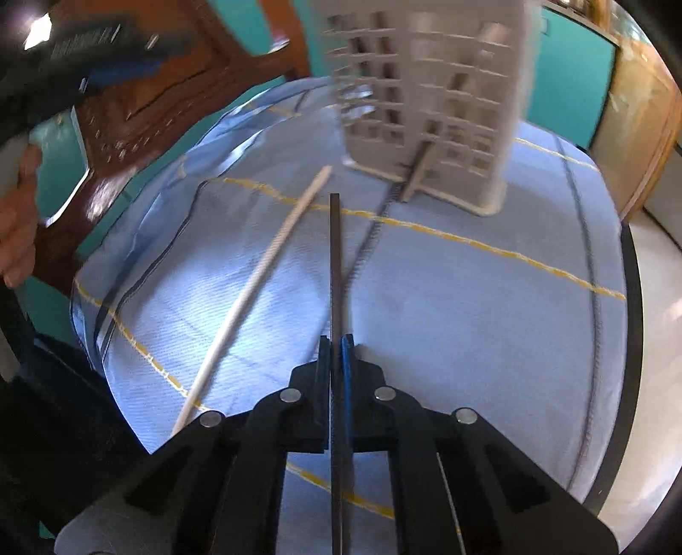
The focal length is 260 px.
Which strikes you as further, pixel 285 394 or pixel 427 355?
pixel 427 355

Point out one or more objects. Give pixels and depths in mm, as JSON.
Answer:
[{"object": "blue cloth", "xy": [469, 320], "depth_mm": 126}, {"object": "dark chopstick", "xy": [336, 256], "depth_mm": 161}, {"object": "pale chopstick", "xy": [256, 282], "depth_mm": 160}, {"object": "basket", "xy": [426, 107], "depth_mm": 127}]

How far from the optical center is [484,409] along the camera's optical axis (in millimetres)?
100

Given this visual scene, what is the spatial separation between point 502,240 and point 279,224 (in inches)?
6.12

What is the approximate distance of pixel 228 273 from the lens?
0.552 feet

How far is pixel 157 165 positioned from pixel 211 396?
0.692 ft

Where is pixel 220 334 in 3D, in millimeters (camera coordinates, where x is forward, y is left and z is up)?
(146, 70, -35)

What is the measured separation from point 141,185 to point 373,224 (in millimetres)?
214

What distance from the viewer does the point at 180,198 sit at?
0.212 m

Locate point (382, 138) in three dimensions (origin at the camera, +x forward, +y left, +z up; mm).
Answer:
(170, -33, 100)

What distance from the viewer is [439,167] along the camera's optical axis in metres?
0.158

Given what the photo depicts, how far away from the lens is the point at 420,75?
110 millimetres

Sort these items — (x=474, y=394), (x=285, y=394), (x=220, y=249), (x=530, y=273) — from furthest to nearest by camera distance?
(x=220, y=249) > (x=530, y=273) > (x=474, y=394) > (x=285, y=394)

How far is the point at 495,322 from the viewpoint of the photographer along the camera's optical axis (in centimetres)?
12.2

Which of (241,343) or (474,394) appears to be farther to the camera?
(241,343)

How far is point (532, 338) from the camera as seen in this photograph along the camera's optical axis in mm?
112

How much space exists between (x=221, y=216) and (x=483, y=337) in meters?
0.206

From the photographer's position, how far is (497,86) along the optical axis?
8.8 centimetres
